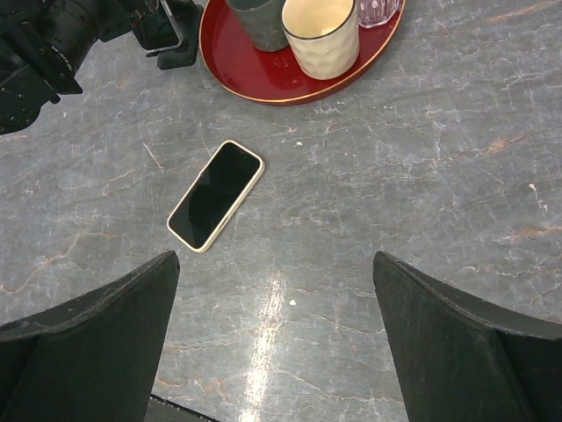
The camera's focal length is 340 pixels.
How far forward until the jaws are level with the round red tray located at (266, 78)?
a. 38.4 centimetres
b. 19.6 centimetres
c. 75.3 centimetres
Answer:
a
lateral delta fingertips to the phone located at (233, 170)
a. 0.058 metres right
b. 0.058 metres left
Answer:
b
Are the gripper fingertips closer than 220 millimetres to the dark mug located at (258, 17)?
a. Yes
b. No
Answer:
b
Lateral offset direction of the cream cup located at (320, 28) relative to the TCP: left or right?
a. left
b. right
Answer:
b
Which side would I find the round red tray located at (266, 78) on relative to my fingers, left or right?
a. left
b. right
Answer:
a
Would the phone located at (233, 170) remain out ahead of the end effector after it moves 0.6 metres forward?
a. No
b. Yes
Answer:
a
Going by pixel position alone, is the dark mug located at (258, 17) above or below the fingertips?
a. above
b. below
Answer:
a
